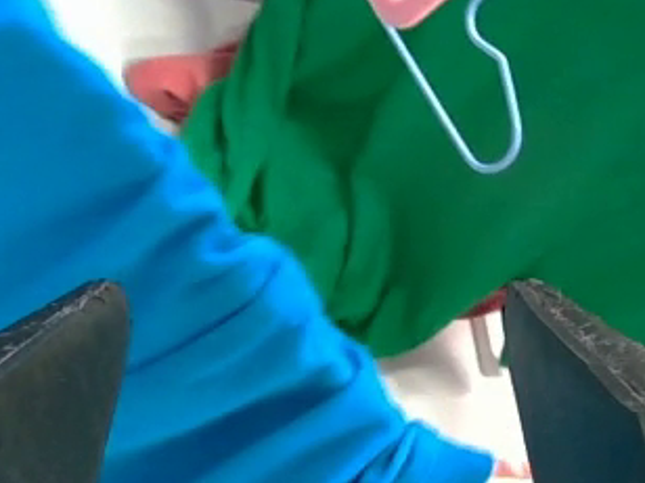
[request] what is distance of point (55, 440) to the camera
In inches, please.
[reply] Approximately 4.7 in.
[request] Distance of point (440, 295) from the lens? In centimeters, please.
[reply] Approximately 65.3 cm.
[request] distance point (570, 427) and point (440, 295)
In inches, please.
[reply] Approximately 21.3 in.
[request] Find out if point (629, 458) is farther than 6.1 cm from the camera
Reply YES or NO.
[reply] YES.
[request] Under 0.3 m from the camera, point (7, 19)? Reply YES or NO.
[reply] YES.
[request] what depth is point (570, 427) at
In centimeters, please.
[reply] Approximately 11.4 cm.
